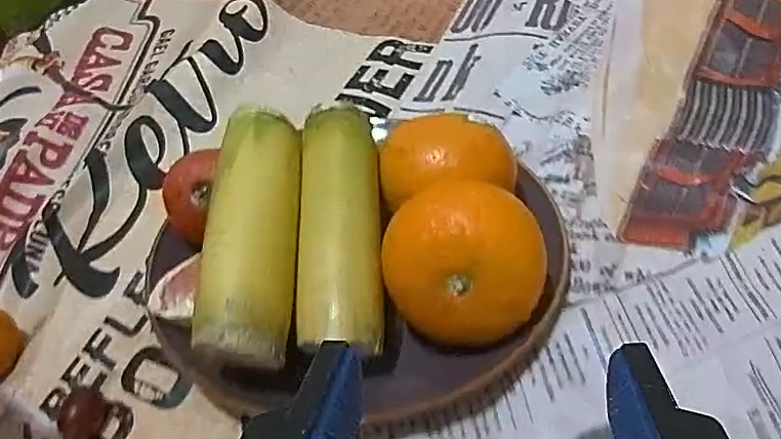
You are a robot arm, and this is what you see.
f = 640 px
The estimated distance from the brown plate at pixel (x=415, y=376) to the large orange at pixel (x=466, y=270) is 5 cm.
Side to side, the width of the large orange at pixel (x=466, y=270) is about 6 cm.
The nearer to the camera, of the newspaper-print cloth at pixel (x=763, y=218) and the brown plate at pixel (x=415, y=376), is the brown plate.
